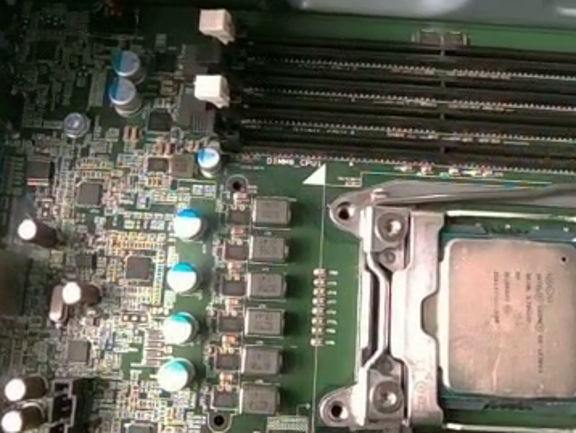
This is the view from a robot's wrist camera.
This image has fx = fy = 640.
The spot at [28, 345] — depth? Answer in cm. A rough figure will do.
18 cm
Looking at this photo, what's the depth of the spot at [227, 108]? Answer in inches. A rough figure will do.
7 in
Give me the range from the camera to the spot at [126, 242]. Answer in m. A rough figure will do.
0.19 m
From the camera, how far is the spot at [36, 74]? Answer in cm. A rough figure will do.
19 cm
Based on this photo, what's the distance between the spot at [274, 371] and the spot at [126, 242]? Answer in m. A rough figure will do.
0.06 m
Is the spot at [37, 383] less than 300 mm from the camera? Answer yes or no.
Yes
